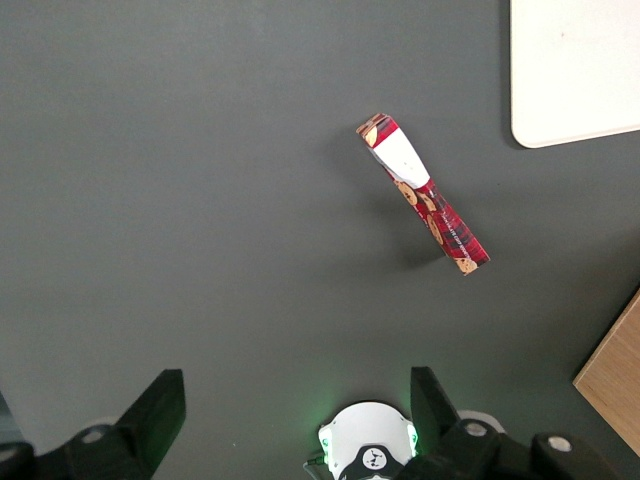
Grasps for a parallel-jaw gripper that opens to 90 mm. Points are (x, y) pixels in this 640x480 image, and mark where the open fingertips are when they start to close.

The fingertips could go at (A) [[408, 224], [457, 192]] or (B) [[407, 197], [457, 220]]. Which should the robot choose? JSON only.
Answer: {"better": "A", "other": "too_narrow"}

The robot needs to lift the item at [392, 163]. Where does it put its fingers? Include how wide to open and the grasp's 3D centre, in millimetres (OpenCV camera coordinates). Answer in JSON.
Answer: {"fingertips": [[405, 210], [442, 184]], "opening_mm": 58, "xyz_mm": [133, -63, 512]}

